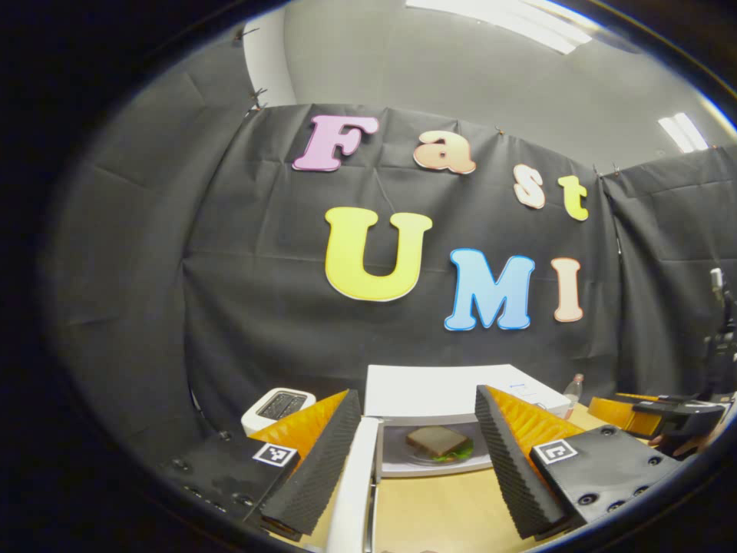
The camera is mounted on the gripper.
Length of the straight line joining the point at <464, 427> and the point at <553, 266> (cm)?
78.7 centimetres
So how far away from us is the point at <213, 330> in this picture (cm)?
68.1 centimetres
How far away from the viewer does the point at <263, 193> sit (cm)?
76.2 centimetres
